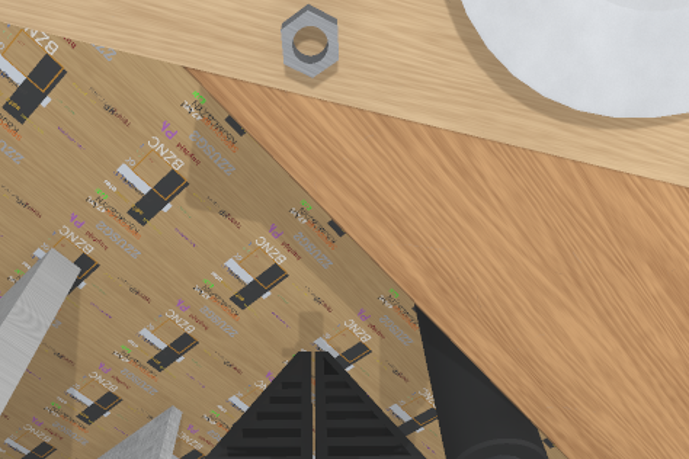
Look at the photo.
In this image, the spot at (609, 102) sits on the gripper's right.
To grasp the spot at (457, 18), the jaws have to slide right.
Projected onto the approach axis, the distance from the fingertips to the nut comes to 27.5 cm.
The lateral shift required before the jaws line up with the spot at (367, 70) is 3.5 cm right.
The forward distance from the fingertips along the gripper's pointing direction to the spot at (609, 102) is 26.4 cm.
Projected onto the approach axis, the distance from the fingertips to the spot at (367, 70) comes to 28.7 cm.
